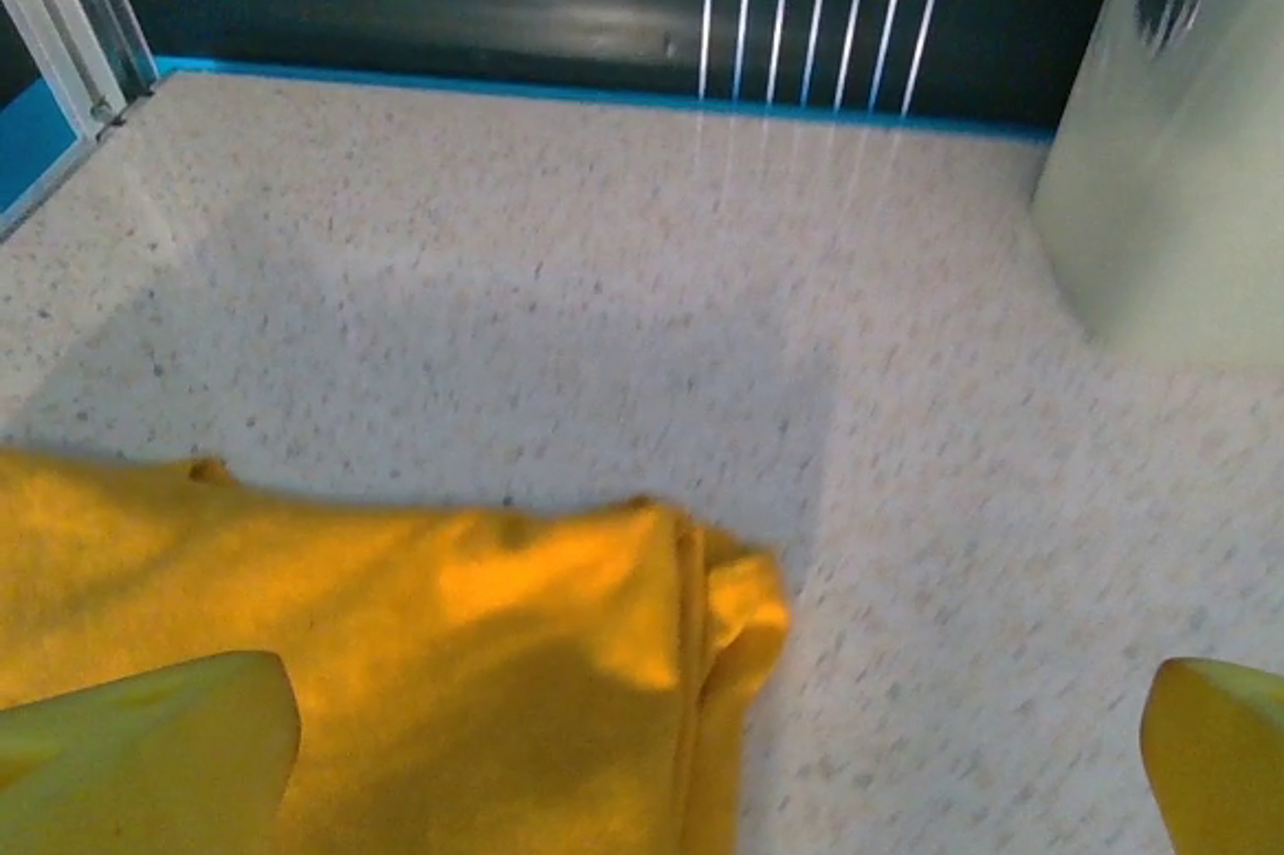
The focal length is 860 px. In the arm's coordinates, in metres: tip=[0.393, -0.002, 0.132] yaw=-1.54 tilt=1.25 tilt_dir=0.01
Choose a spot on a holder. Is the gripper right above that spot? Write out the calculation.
Holder: at (1243, 128)
Where the gripper would land: below the image
Gap right in the image ≈ 0.159 m
Gap up in the image ≈ 0.195 m
Image right, in the arm's axes = (cos(yaw), sin(yaw)) = (cos(-1.54), sin(-1.54)) = (0.031, -1.000)
Image up, in the arm's axes = (-sin(yaw), cos(yaw)) = (1.000, 0.031)
Move = gap right × image right + gap up × image up = 0.159 × (0.031, -1.000) + 0.195 × (1.000, 0.031) = (0.200, -0.153) m
New position = tip + move = (0.393, -0.002) + (0.200, -0.153) = (0.593, -0.155) m
Length of the move = √(0.200² + (-0.153)²) = 0.252 m
Lined up (within 0.02 m)? 0.252 ≥ 0.02, so no
